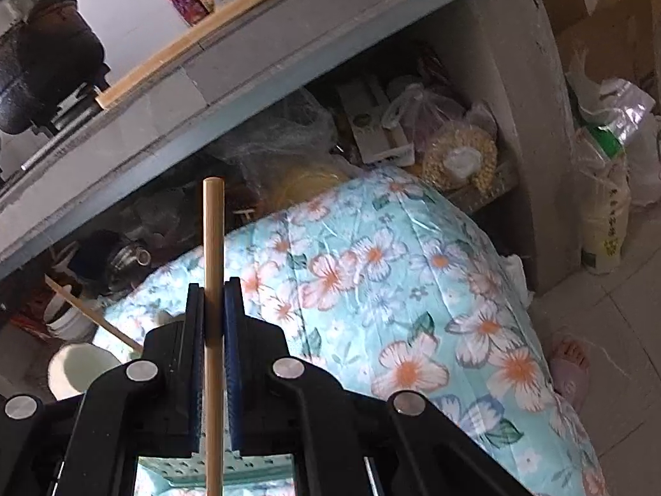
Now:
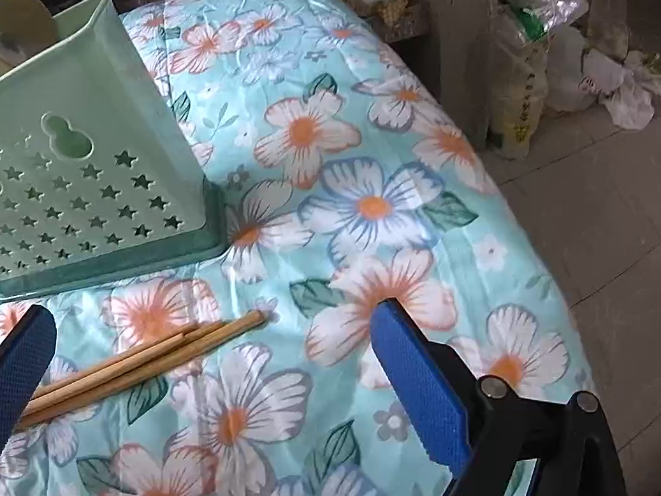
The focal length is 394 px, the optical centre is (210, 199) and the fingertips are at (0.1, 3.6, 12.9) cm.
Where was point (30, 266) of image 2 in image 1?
[200, 471]
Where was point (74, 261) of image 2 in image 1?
[238, 471]
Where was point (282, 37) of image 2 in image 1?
[391, 270]
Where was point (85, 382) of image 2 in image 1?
out of view
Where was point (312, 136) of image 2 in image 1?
[414, 377]
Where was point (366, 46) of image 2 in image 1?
[459, 274]
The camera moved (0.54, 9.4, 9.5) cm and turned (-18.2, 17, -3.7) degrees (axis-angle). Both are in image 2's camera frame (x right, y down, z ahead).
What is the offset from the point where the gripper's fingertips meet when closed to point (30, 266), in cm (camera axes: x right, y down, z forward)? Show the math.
Match in image 1: (200, 471)
Lens distortion: too large to triangulate
Depth ≈ 23.8 cm
Right of the camera ≈ -11.9 cm
Down from the camera ≈ 4.5 cm
From the fingertips = (right, down, depth) − fingertips = (-11.9, 4.5, 23.8) − (0.1, 3.6, 12.9) = (-12.0, 0.9, 10.9) cm
Between the fingers? no
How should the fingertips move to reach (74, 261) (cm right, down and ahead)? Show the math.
Match in image 1: (238, 471)
Lens distortion: too large to triangulate
Depth ≈ 23.2 cm
Right of the camera ≈ -8.4 cm
Down from the camera ≈ 3.9 cm
From the fingertips = (right, down, depth) − fingertips = (-8.4, 3.9, 23.2) − (0.1, 3.6, 12.9) = (-8.5, 0.3, 10.3) cm
Between the fingers? no
